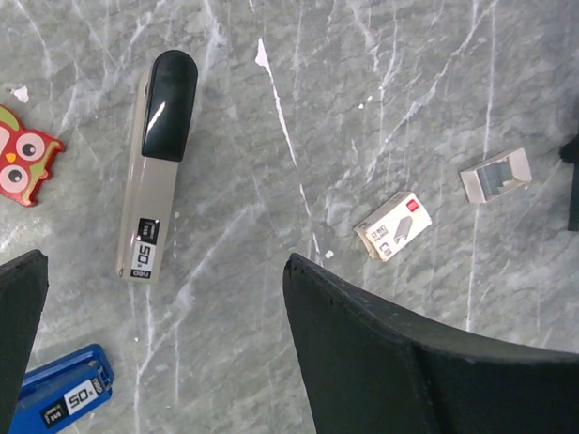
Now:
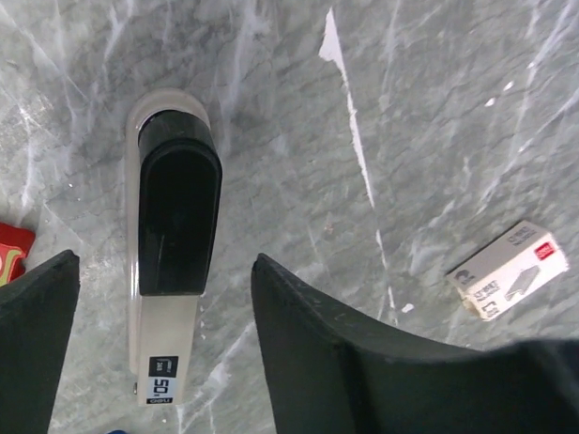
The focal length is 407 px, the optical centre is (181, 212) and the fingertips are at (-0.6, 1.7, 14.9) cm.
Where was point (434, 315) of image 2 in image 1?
[350, 264]
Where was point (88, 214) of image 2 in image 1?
[104, 139]
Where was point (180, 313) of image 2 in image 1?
[165, 181]
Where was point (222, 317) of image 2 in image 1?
[190, 239]
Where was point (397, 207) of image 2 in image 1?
[312, 168]
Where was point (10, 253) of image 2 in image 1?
[52, 143]
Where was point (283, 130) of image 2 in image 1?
[234, 102]
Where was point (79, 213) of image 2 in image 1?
[98, 138]
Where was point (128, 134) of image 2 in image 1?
[138, 89]
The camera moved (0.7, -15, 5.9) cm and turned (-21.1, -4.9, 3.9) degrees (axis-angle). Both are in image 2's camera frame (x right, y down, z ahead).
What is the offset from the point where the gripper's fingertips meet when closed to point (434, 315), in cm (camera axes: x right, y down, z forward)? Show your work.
Match in image 1: (350, 264)
Lens distortion: small
With the camera's turn undone = (350, 264) rotated by (21.1, 4.9, -3.9) degrees = (396, 97)
Parallax in y = 97 - 315 = -218 px
Pixels from centre = 97 - 212 = -115 px
Depth = (focal length · move down - pixels from centre · move ahead) / parallax = (407 · (-15) - (-115) · 5.9) / (-218) = (-6105 - (-678.5)) / (-218) = -5426.5 / (-218) = 24.9 cm
Right of the camera ≈ 15.7 cm
Down from the camera ≈ 6.4 cm
From the fingertips = (right, down, depth) - fingertips = (15.7, 6.4, 24.9) - (-0.6, 1.7, 14.9) = (16.3, 4.7, 10.0) cm
Is that point where the fingertips would close? no
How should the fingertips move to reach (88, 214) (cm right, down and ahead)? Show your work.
Match in image 1: (104, 139)
Lens distortion: small
With the camera's turn undone = (104, 139) rotated by (21.1, 4.9, -3.9) degrees = (120, -27)
Parallax in y = -27 - 214 = -241 px
Pixels from centre = -27 - 212 = -239 px
Depth = (focal length · move down - pixels from centre · move ahead) / parallax = (407 · (-15) - (-239) · 5.9) / (-241) = (-6105 - (-1410.1)) / (-241) = -4694.9 / (-241) = 19.5 cm
Right of the camera = (x - centre x) · depth / focal length = (88 - 181) · 19.5 / 407 = -4.5 cm
Down from the camera = (y - centre y) · depth / focal length = (214 - 212) · 19.5 / 407 = 0.1 cm
From the fingertips = (right, down, depth) - fingertips = (-4.5, 0.1, 19.5) - (-0.6, 1.7, 14.9) = (-3.9, -1.6, 4.6) cm
Is that point where the fingertips would close? no
